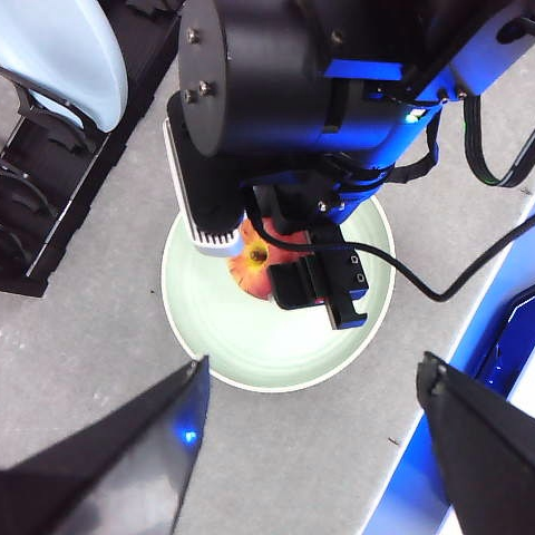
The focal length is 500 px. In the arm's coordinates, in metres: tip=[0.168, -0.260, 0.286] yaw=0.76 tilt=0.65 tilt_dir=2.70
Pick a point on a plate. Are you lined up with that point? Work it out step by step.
Plate: pixel (265, 348)
Where the gripper would land if lowered straight down: (411, 384)
Gap right in the picture ≈ -0.118 m
Gap up in the picture ≈ 0.031 m
Picture right, in the arm's axes = (cos(yaw), sin(yaw)) = (cos(0.76), sin(0.76)) = (0.725, 0.689)
Picture up, in the arm's axes = (-sin(yaw), cos(yaw)) = (-0.689, 0.725)
Move = gap right · picture right + gap up · picture up = -0.118 · (0.725, 0.689) + 0.031 · (-0.689, 0.725) = (-0.107, -0.059) m
Goal = tip + move = (0.168, -0.260) + (-0.107, -0.059) = (0.061, -0.319) m
Length of the move = √((-0.107)² + (-0.059)²) = 0.122 m
Lined up (within 0.02 m)? 0.122 ≥ 0.02, so no
